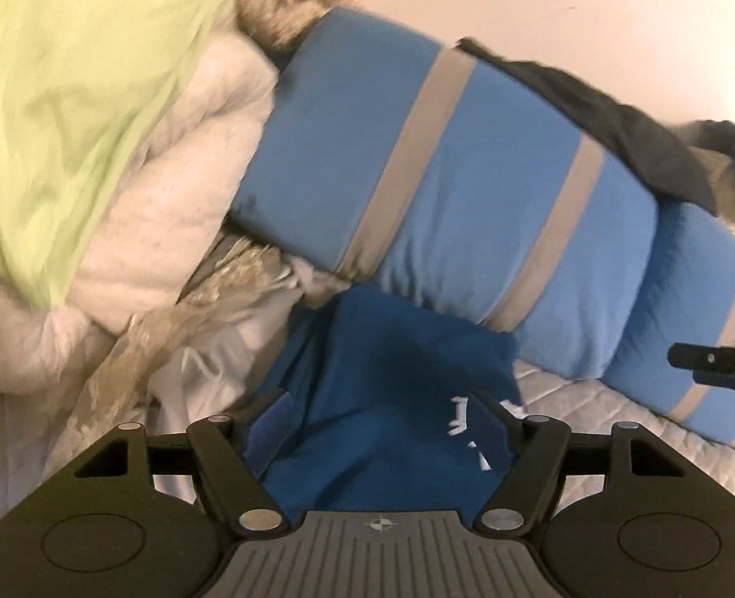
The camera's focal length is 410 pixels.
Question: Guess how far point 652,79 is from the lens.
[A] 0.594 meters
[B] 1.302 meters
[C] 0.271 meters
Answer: A

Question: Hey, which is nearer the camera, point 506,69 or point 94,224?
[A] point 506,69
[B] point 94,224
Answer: B

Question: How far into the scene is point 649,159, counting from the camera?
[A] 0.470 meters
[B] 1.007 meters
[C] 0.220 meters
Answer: A

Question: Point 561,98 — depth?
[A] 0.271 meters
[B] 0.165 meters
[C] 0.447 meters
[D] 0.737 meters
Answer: C

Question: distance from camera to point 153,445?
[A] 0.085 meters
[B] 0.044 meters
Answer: A

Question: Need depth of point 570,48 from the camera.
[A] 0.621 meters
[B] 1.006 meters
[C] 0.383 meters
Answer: A

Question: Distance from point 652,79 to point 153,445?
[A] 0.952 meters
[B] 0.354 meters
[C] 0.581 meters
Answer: A

